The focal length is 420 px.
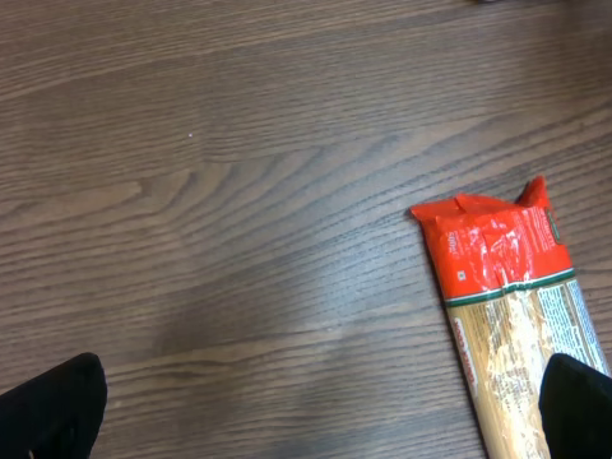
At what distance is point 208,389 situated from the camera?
27.2cm

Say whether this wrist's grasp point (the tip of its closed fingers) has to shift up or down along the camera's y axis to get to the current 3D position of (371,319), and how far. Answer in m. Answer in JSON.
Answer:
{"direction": "down", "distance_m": 0.027}

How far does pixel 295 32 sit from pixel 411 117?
0.110 meters

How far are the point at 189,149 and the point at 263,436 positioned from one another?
20.2 centimetres

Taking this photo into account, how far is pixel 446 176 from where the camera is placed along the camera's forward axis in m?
0.294

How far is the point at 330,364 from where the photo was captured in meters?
0.273

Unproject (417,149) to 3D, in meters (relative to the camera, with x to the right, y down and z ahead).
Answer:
(0.081, -0.057, 0.297)

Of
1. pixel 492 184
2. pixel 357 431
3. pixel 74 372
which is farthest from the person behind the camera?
pixel 492 184

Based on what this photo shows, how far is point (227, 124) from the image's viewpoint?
303 mm

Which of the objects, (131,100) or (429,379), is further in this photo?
(131,100)

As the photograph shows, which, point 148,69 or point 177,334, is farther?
point 148,69

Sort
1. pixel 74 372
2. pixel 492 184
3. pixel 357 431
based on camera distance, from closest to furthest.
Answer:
1. pixel 74 372
2. pixel 357 431
3. pixel 492 184

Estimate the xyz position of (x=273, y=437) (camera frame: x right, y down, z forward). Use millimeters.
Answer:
(-21, 134, 266)

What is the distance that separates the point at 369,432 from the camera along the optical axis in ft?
0.873

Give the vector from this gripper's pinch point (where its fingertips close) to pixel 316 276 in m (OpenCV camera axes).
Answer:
(0.006, -0.002, 0.188)

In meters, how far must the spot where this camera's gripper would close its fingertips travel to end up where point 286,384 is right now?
0.190

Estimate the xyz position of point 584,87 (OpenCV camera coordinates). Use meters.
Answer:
(0.209, -0.107, 0.304)

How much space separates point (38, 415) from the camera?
0.072 m

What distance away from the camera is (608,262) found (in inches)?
11.10

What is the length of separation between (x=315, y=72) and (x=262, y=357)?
0.208 metres

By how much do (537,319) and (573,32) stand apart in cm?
22.7

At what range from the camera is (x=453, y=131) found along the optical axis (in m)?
0.299

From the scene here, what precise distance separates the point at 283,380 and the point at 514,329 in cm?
14.8

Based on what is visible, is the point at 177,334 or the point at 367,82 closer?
the point at 177,334

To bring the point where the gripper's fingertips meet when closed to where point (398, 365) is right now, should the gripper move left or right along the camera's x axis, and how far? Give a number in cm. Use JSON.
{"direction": "right", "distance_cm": 6.0}

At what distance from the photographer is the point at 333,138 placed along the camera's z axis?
0.300 m

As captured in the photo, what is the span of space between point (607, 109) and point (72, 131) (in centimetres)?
39.5
